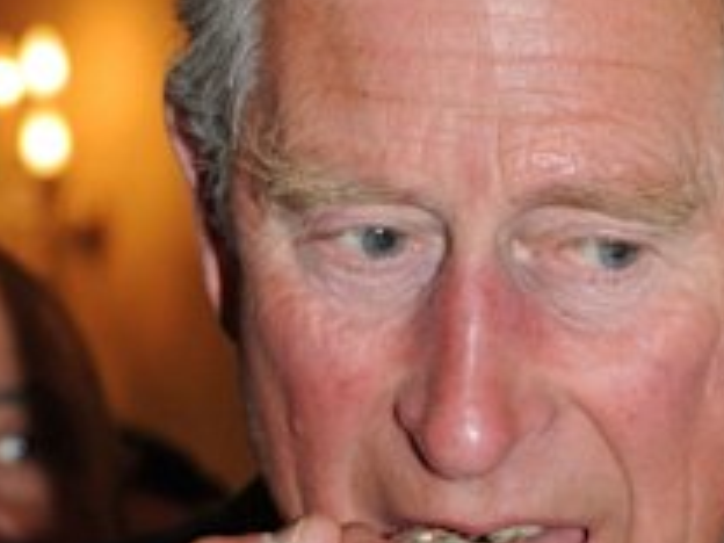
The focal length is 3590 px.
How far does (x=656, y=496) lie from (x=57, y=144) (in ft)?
29.3

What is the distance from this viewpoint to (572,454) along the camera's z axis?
6.41 feet

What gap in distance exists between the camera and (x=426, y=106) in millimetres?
1920

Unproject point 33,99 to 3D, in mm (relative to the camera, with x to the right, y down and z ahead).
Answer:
(-1007, -528, 11048)

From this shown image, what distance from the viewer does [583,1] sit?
1.94 meters

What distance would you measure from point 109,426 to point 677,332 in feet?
4.92

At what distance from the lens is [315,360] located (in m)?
1.98

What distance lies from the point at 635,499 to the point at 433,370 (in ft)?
0.49

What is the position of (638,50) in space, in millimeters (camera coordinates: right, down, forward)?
(151, -120, 1953)

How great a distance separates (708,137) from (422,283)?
18 centimetres

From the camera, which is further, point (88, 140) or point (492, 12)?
point (88, 140)

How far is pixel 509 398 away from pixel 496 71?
17 cm

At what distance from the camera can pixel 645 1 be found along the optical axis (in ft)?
6.43

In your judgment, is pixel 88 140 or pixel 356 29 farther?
pixel 88 140

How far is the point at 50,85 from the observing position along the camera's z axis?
434 inches

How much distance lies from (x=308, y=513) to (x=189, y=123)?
27 cm

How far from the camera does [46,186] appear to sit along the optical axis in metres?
11.1

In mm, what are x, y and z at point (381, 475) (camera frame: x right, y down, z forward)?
(10, 111, 1955)

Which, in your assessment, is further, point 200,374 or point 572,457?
point 200,374

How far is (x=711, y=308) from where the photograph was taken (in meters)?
2.00

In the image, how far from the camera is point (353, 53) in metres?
1.94
